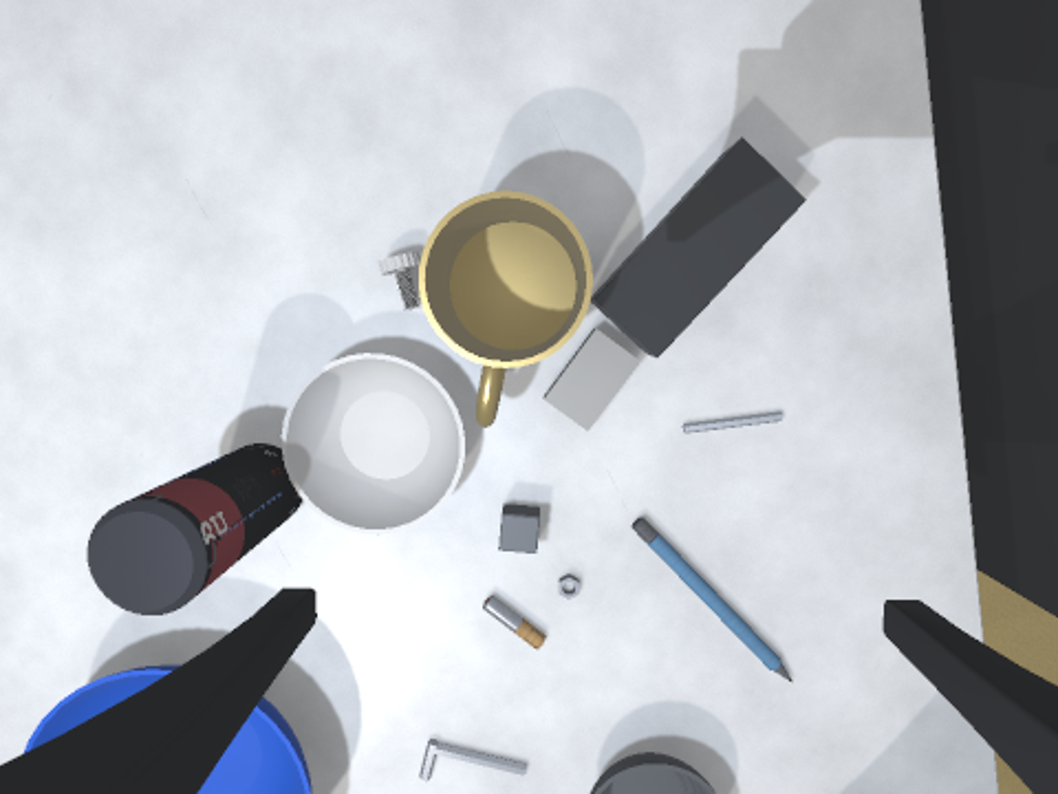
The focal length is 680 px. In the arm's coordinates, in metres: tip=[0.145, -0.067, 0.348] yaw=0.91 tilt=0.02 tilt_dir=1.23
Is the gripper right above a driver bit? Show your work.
Driver bit: at (732, 422)
Where the gripper would land: (556, 398)
Gap right in the image ≈ 0.107 m
Gap up in the image ≈ -0.016 m
Image right, in the arm's axes = (cos(yaw), sin(yaw)) = (cos(0.91), sin(0.91)) = (0.614, 0.790)
Image up, in the arm's axes = (-sin(yaw), cos(yaw)) = (-0.790, 0.614)
Move = gap right × image right + gap up × image up = 0.107 × (0.614, 0.790) + (-0.016) × (-0.790, 0.614) = (0.078, 0.075) m
New position = tip + move = (0.145, -0.067) + (0.078, 0.075) = (0.223, 0.008) m
Length of the move = √(0.078² + 0.075²) = 0.108 m
Lined up (within 0.02 m)? 0.108 ≥ 0.02, so no
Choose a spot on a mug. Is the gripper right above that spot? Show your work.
Mug: at (503, 285)
Where the gripper would land: (556, 398)
Gap right in the image ≈ -0.033 m
Gap up in the image ≈ 0.065 m
Image right, in the arm's axes = (cos(yaw), sin(yaw)) = (cos(0.91), sin(0.91)) = (0.614, 0.790)
Image up, in the arm's axes = (-sin(yaw), cos(yaw)) = (-0.790, 0.614)
Move = gap right × image right + gap up × image up = -0.033 × (0.614, 0.790) + 0.065 × (-0.790, 0.614) = (-0.072, 0.014) m
New position = tip + move = (0.145, -0.067) + (-0.072, 0.014) = (0.073, -0.053) m
Length of the move = √((-0.072)² + 0.014²) = 0.073 m
Lined up (within 0.02 m)? 0.073 ≥ 0.02, so no
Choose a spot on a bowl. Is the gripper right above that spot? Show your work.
Bowl: at (373, 444)
Where the gripper would land: (556, 398)
Gap right in the image ≈ -0.113 m
Gap up in the image ≈ -0.032 m
Image right, in the arm's axes = (cos(yaw), sin(yaw)) = (cos(0.91), sin(0.91)) = (0.614, 0.790)
Image up, in the arm's axes = (-sin(yaw), cos(yaw)) = (-0.790, 0.614)
Move = gap right × image right + gap up × image up = -0.113 × (0.614, 0.790) + (-0.032) × (-0.790, 0.614) = (-0.044, -0.109) m
New position = tip + move = (0.145, -0.067) + (-0.044, -0.109) = (0.101, -0.176) m
Length of the move = √((-0.044)² + (-0.109)²) = 0.118 m
Lined up (within 0.02 m)? 0.118 ≥ 0.02, so no
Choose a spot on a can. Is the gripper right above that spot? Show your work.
Can: at (190, 530)
Where the gripper would land: (556, 398)
Gap right in the image ≈ -0.162 m
Gap up in the image ≈ -0.045 m
Image right, in the arm's axes = (cos(yaw), sin(yaw)) = (cos(0.91), sin(0.91)) = (0.614, 0.790)
Image up, in the arm's axes = (-sin(yaw), cos(yaw)) = (-0.790, 0.614)
Move = gap right × image right + gap up × image up = -0.162 × (0.614, 0.790) + (-0.045) × (-0.790, 0.614) = (-0.064, -0.156) m
New position = tip + move = (0.145, -0.067) + (-0.064, -0.156) = (0.081, -0.223) m
Length of the move = √((-0.064)² + (-0.156)²) = 0.169 m
Lined up (within 0.02 m)? 0.169 ≥ 0.02, so no
